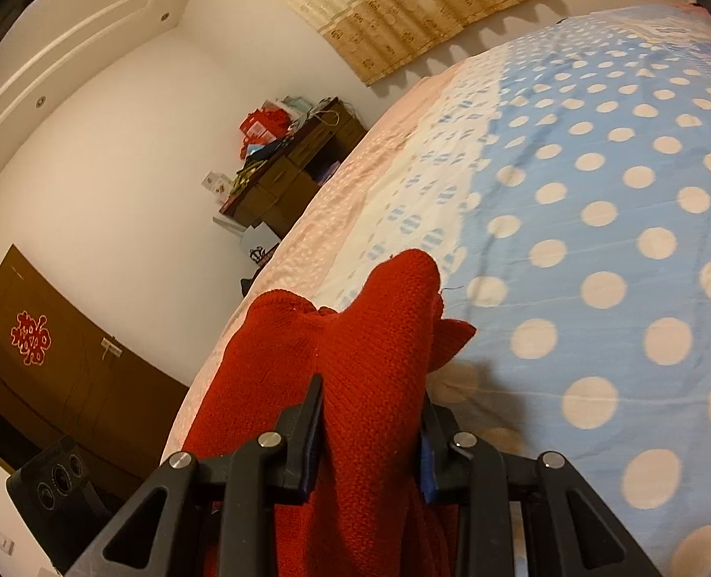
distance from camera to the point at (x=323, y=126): 7 ft
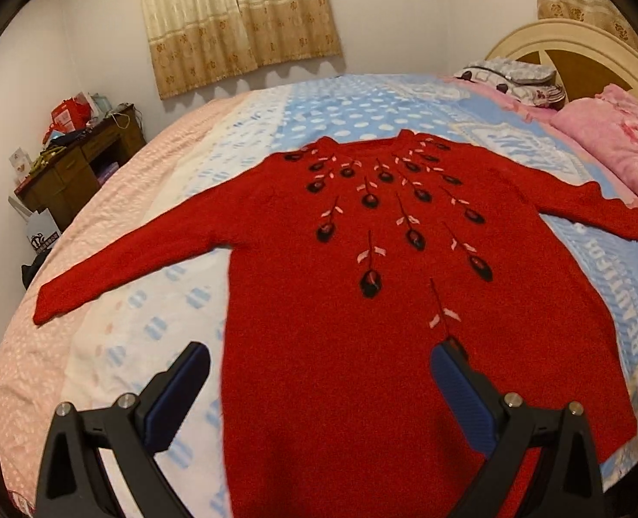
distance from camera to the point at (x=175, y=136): 2 ft
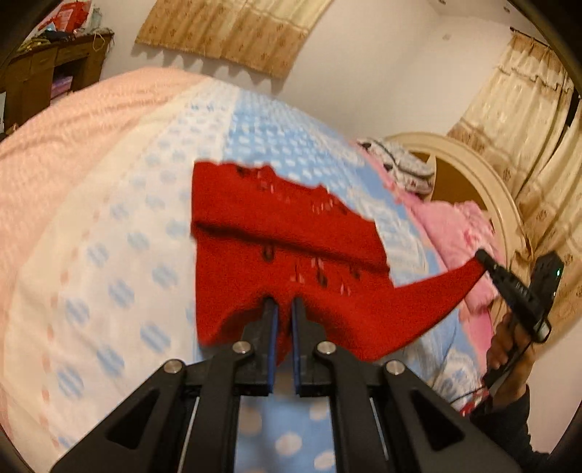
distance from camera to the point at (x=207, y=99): 2 ft
